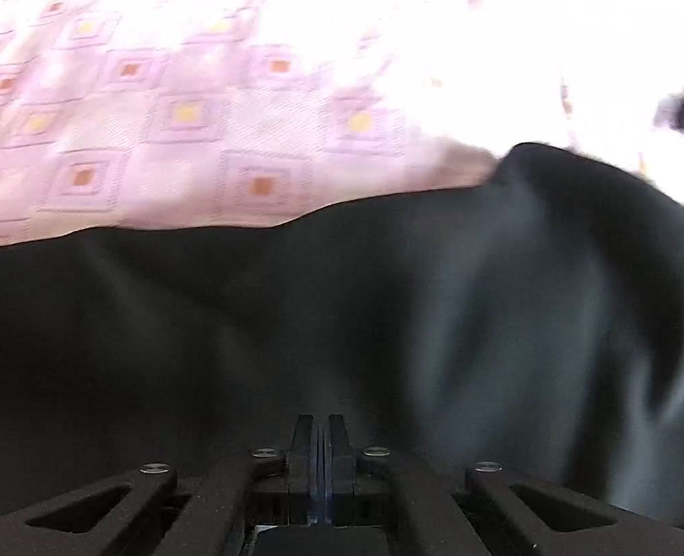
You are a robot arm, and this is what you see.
Point [319, 404] — depth?
[1] 173 mm [2] 121 mm
[1] 173 mm
Point [375, 43] — depth?
[1] 61 mm [2] 263 mm [3] 127 mm [4] 29 mm
[2] 263 mm
Point [443, 67] — depth?
[1] 509 mm [2] 262 mm
[2] 262 mm
Point [522, 431] — depth?
[1] 295 mm [2] 176 mm [3] 496 mm
[2] 176 mm
Point [266, 218] — depth?
[1] 208 mm [2] 445 mm [3] 97 mm
[1] 208 mm
Point [454, 397] — depth?
[1] 303 mm [2] 884 mm [3] 177 mm [4] 518 mm
[3] 177 mm
